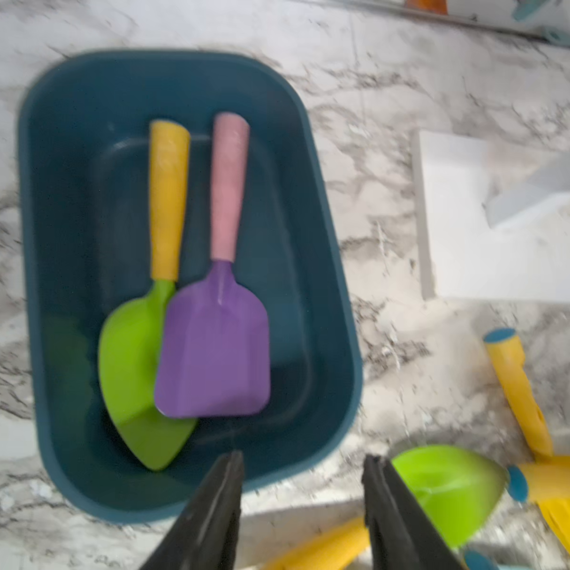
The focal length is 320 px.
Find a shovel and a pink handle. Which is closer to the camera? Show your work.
Shovel: pixel (213, 369), depth ≈ 20.2 cm
Pink handle: pixel (232, 129), depth ≈ 23.0 cm
Compare the depths: 20.2 < 23.0
Closer to the camera: shovel
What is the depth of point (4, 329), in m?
0.206
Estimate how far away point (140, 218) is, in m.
0.235
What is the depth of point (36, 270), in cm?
15.8
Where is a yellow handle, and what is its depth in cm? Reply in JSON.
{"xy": [169, 157], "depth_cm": 21.4}
